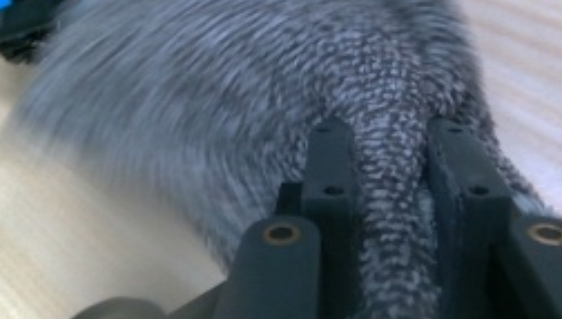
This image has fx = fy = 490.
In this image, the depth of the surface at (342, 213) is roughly 0.07 m.
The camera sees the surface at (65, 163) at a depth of 0.16 m.
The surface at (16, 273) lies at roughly 0.16 m from the camera.
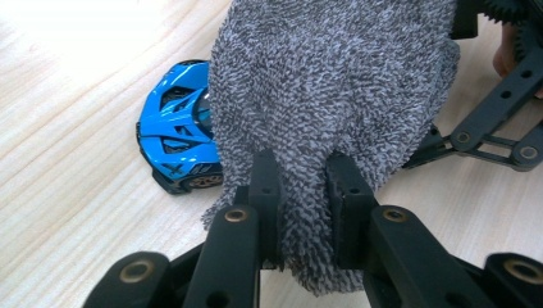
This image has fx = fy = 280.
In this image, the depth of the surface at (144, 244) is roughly 0.14 m.
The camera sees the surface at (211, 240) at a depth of 0.06 m.
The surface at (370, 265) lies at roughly 0.07 m from the camera.
